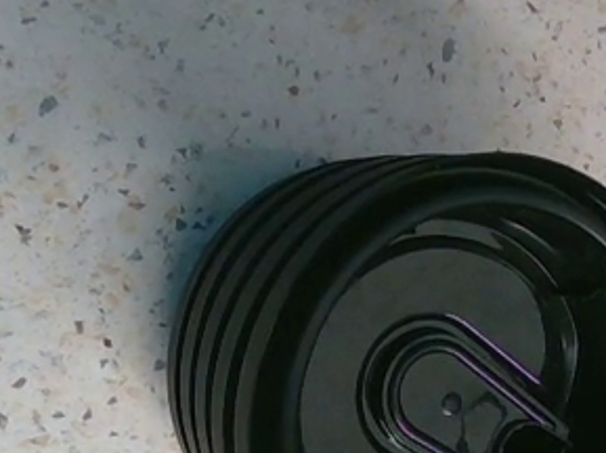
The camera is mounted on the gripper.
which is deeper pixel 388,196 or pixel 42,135 Pixel 42,135.
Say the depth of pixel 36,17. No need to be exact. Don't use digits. Seventeen centimetres.
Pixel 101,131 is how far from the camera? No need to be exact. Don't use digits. Eighteen centimetres.
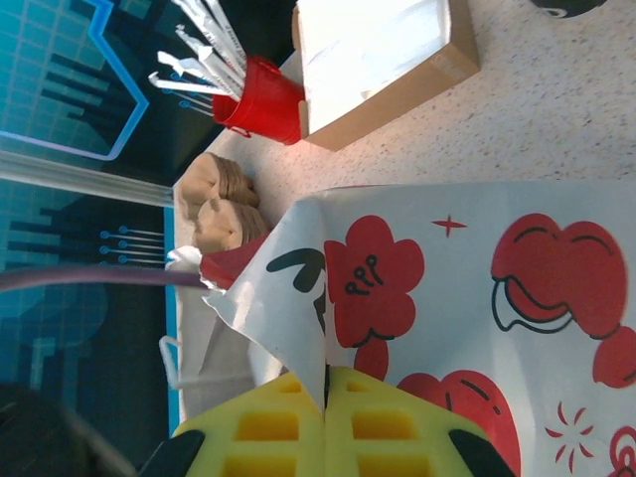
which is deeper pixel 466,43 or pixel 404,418 Pixel 466,43.
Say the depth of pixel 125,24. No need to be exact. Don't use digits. Fifty-six centimetres.
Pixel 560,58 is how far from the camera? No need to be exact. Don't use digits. Thirty-two centimetres.
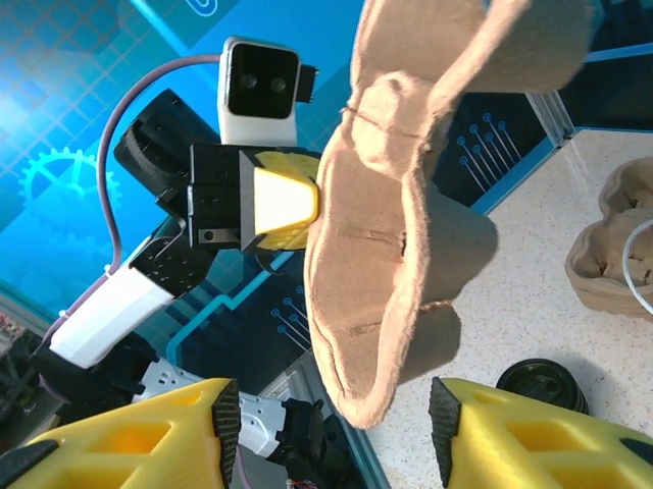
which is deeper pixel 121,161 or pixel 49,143 Pixel 49,143.
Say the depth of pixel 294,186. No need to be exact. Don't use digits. Nineteen centimetres.
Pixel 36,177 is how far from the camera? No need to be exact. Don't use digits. Sixty-six centimetres.
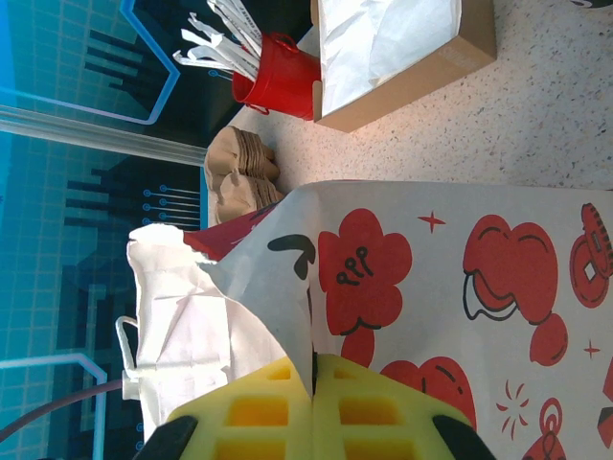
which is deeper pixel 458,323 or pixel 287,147 Pixel 287,147.
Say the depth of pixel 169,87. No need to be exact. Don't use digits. Seventy-six centimetres.
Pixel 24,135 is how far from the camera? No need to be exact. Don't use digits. Eighty-one centimetres.
